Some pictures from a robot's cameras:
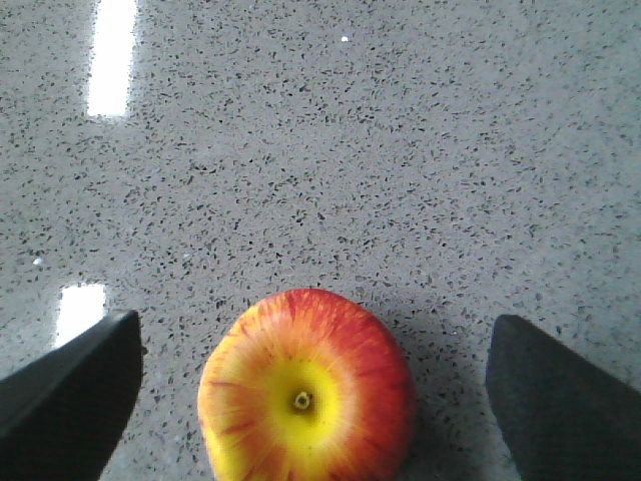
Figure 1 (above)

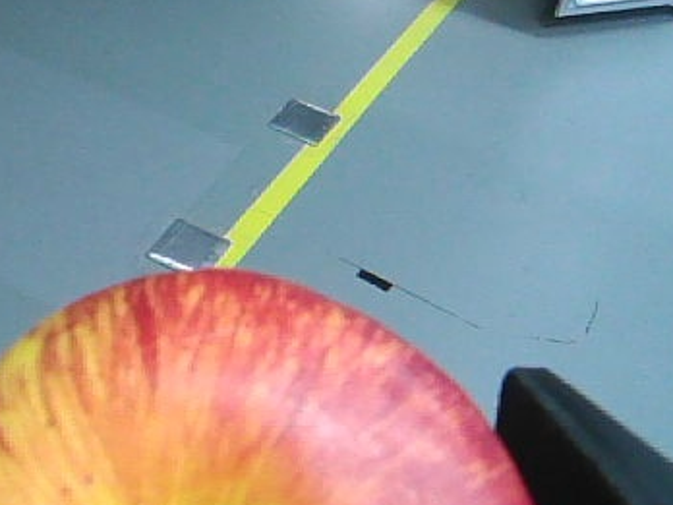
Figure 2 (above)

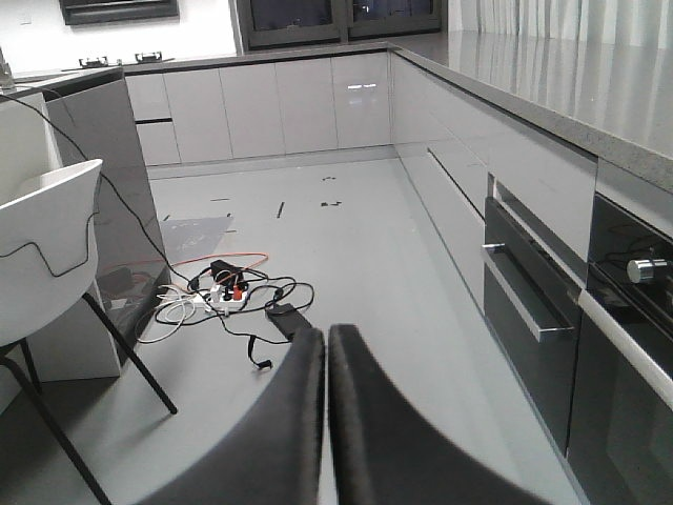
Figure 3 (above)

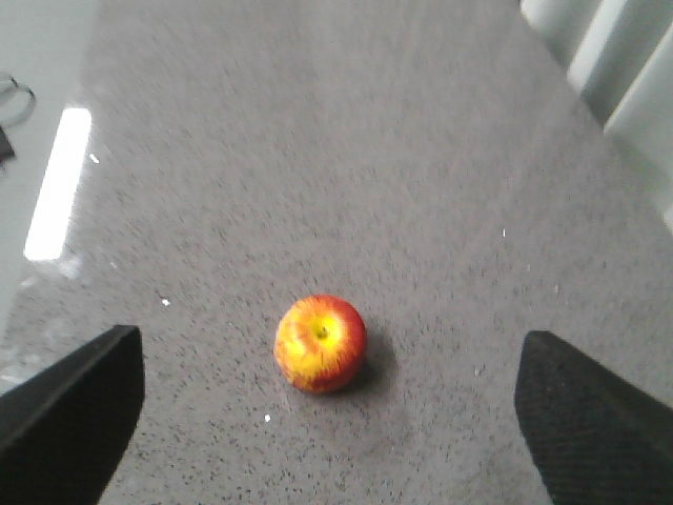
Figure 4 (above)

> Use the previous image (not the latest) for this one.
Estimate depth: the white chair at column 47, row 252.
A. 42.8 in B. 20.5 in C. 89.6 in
A
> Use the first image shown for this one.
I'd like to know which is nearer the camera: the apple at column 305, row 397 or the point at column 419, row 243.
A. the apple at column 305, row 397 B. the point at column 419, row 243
A
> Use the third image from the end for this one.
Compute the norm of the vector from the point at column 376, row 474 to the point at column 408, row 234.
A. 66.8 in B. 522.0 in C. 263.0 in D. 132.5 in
A
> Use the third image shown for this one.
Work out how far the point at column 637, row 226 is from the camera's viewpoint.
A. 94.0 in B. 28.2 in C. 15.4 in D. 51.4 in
B
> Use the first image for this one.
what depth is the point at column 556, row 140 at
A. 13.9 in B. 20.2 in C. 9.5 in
C
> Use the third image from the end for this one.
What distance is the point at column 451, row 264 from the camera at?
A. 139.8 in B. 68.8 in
B
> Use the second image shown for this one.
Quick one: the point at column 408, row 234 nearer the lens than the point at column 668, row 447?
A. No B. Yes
A
